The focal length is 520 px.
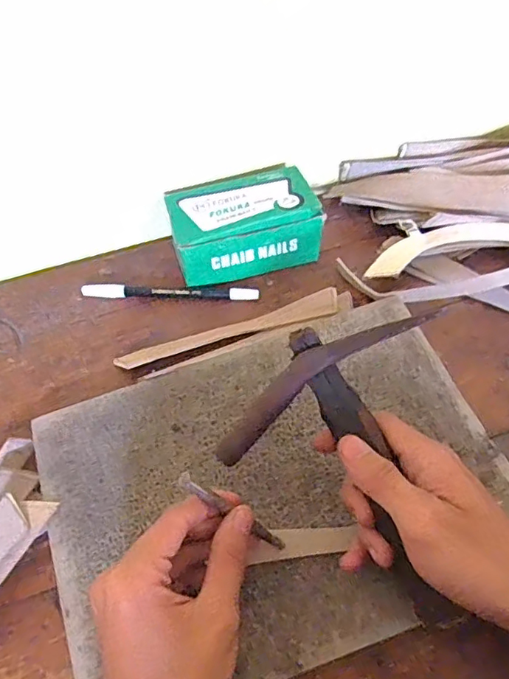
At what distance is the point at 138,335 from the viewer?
0.424 metres

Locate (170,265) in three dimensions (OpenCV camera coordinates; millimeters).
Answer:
(-74, -65, 471)

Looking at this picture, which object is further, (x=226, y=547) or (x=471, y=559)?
(x=226, y=547)

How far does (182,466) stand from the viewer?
0.346m

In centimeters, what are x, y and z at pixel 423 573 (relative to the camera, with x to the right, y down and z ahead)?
(8.3, 11.5, 24.9)

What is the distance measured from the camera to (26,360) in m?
0.420

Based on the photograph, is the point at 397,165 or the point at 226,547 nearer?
the point at 226,547

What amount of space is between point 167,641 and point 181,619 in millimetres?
11

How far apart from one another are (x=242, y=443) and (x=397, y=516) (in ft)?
0.334

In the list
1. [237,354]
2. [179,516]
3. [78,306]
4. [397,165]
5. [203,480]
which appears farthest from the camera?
[397,165]

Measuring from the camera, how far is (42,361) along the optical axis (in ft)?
1.375

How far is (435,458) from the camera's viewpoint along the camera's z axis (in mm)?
268

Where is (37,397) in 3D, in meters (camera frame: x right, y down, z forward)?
(-0.166, 0.045, 0.398)

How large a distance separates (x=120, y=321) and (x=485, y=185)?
33.0cm

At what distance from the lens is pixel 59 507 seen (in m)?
0.331

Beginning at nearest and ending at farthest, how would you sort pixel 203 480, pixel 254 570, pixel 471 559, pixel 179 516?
pixel 471 559 → pixel 179 516 → pixel 254 570 → pixel 203 480

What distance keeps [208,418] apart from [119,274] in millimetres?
172

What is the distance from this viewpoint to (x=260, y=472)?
1.124 feet

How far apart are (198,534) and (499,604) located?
155mm

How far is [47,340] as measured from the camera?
431 mm

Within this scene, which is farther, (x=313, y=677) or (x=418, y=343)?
(x=418, y=343)

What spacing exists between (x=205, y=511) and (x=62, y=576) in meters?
0.108

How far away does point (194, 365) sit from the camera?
392 millimetres
